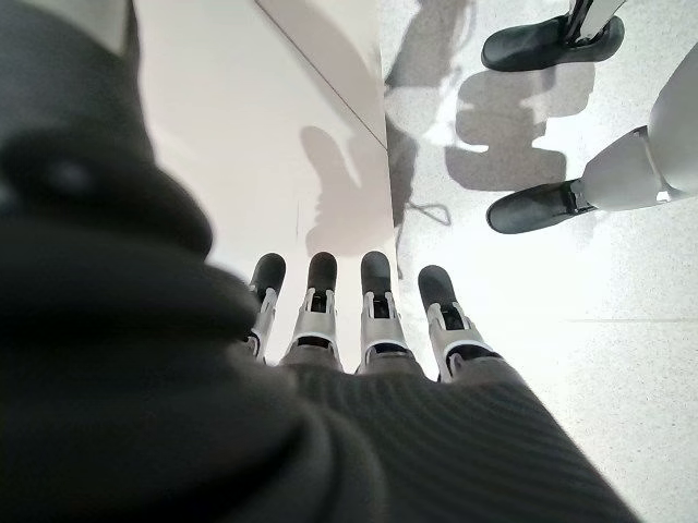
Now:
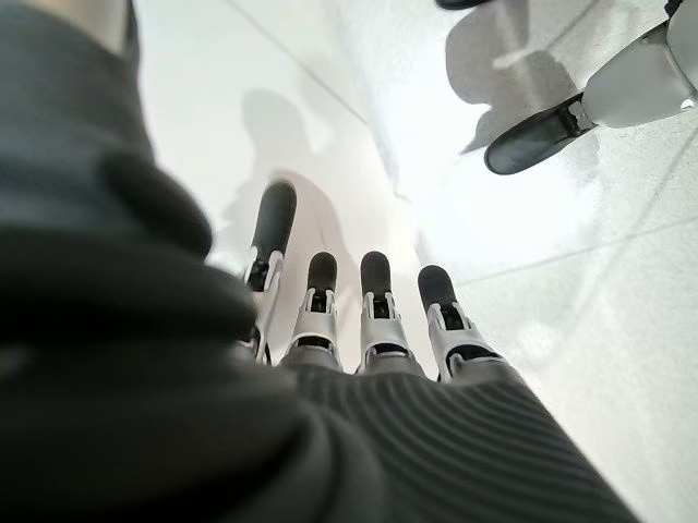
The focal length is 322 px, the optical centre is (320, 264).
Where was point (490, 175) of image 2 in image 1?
[489, 232]
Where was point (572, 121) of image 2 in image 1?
[571, 199]
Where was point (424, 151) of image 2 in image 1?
[435, 193]
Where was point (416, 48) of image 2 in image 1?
[450, 98]
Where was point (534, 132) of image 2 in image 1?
[536, 201]
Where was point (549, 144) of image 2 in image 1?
[547, 215]
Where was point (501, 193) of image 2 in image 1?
[494, 249]
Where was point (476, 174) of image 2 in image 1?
[476, 229]
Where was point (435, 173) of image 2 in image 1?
[439, 215]
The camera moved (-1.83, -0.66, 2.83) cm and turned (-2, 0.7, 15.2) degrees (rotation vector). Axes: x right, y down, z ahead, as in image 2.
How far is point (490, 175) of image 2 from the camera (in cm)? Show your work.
Same point in image 1: (489, 232)
Lens distortion: small
Corrected for the turn = (489, 232) rotated by (2, -0.7, -15.2) degrees = (469, 178)
Shift in x = 469 - 490 = -21 px
Pixels from centre = 469 - 320 = 149 px
Depth = (focal length · move right - pixels from centre · move ahead) / shift = (322 · (-1.83) - 149 · 2.83) / (-21) = (-589.26 - 421.67) / (-21) = -1010.93 / (-21) = 48.1 cm
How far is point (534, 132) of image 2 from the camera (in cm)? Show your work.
Same point in image 1: (536, 201)
Lens distortion: small
Corrected for the turn = (536, 201) rotated by (2, -0.7, -15.2) degrees = (507, 136)
Shift in x = 507 - 534 = -27 px
Pixels from centre = 507 - 320 = 187 px
Depth = (focal length · move right - pixels from centre · move ahead) / shift = (322 · (-1.83) - 187 · 2.83) / (-27) = (-589.26 - 529.21) / (-27) = -1118.47 / (-27) = 41.4 cm
